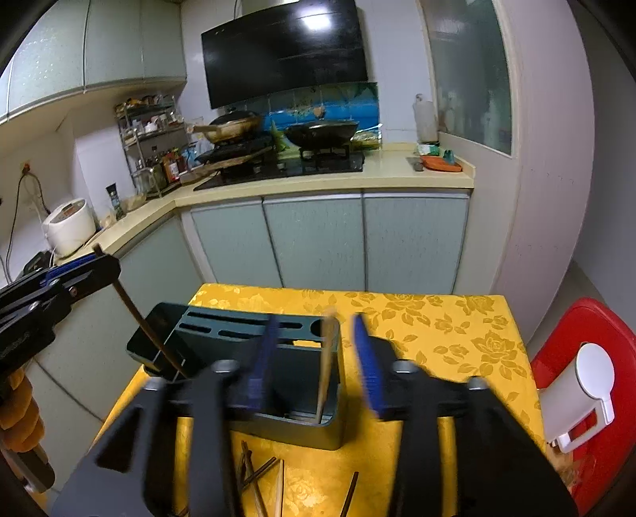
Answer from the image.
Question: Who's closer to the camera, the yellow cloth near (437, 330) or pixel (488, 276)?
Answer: The yellow cloth near (437, 330).

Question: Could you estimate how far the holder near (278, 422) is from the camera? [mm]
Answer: 172 millimeters.

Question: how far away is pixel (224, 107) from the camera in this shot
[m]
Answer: 1.177 meters.

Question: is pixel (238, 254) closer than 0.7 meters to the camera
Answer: No.

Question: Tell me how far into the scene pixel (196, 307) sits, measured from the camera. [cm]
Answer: 22.6 centimeters.

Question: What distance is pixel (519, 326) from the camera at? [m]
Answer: 0.628 meters.

